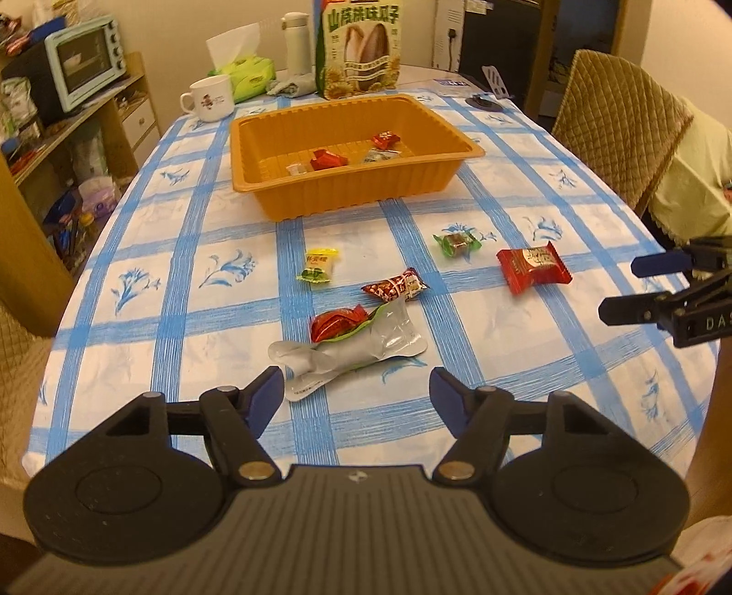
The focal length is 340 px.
- How far back from the lens is the point at x=203, y=263?
- Approx. 32.4 cm.
- Nearer to camera: the point at x=272, y=314, or the point at x=482, y=130?
- The point at x=272, y=314.
- Estimate the distance between the camera and the point at x=380, y=365.
- Approx. 25.3 cm.
- How far do you reckon the point at x=148, y=310 is from the point at x=234, y=338?
- Approx. 10.4 cm.
- how far away is the point at x=148, y=310 from the camera in this shot
- Approx. 28.5 cm.
- How far does the point at x=174, y=311 lie from the point of view of this shot?
- Approx. 28.5 cm.
